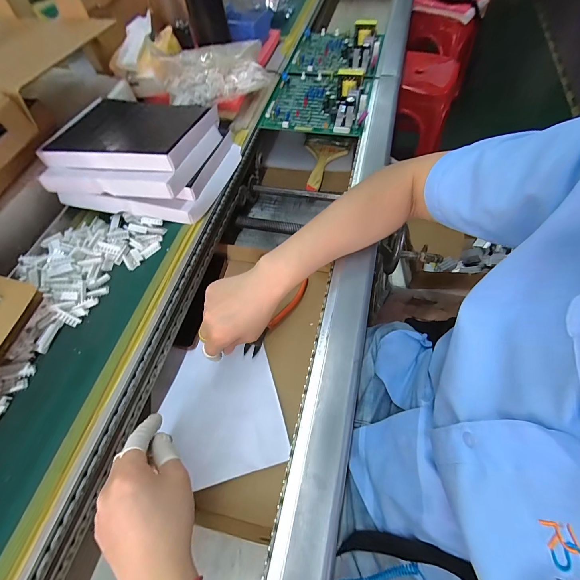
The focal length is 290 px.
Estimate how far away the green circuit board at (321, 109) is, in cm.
52.4
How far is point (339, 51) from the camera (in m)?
0.576
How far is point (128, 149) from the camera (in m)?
0.388
